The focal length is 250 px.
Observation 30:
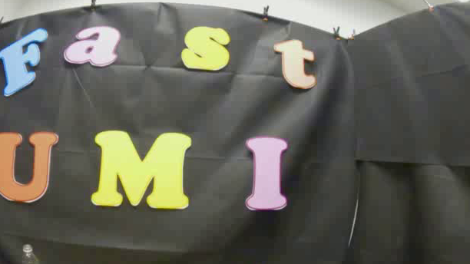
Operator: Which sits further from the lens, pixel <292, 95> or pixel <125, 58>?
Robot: pixel <292, 95>
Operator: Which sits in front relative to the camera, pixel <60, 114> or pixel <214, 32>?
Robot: pixel <60, 114>
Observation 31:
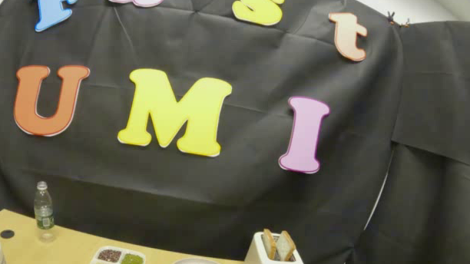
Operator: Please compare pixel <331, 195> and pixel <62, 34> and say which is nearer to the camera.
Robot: pixel <62, 34>
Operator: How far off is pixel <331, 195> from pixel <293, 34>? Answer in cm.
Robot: 73.7 centimetres
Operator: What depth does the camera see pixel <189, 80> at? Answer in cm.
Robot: 83.2 centimetres
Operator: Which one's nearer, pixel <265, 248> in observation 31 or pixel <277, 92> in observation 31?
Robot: pixel <265, 248> in observation 31
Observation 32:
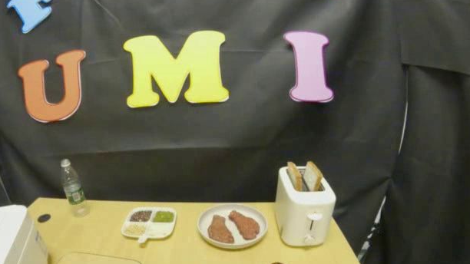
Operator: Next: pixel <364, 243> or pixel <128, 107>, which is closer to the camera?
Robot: pixel <128, 107>
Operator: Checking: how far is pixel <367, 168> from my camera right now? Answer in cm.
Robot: 93.1 centimetres
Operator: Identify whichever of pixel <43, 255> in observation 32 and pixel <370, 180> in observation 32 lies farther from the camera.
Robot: pixel <370, 180> in observation 32
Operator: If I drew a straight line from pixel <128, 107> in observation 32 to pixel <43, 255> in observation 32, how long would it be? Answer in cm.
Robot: 60.6 centimetres
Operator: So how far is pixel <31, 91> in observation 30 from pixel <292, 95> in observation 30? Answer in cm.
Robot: 107.9 centimetres
